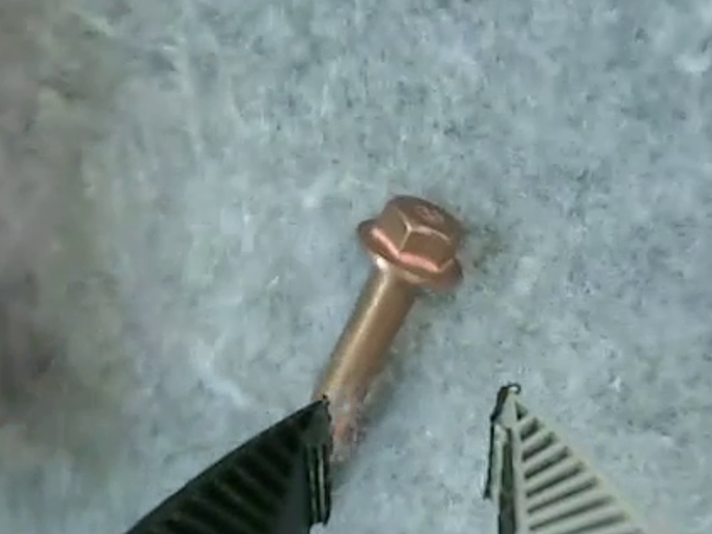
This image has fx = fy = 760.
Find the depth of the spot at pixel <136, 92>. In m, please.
0.148 m
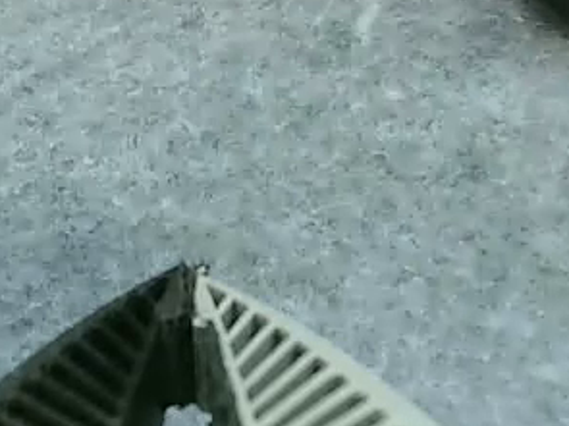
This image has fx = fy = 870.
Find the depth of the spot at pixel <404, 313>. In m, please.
0.150 m
